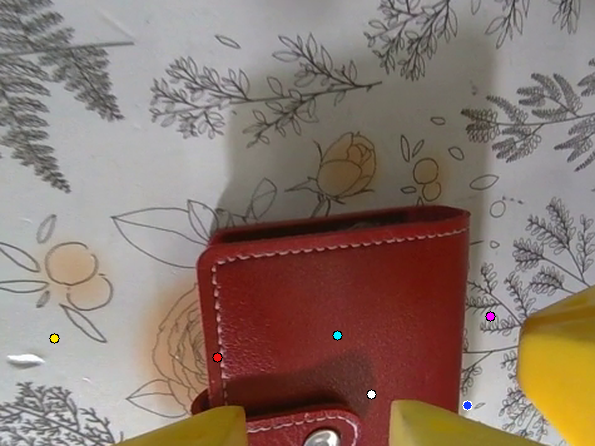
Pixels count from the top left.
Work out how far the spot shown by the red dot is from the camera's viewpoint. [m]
0.111
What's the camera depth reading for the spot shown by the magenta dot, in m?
0.165
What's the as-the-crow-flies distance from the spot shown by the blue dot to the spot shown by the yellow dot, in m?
0.136
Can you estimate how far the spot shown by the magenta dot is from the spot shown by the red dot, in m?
0.101
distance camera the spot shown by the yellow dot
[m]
0.113
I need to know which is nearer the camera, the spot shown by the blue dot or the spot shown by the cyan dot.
spot shown by the cyan dot
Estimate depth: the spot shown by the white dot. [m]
0.124
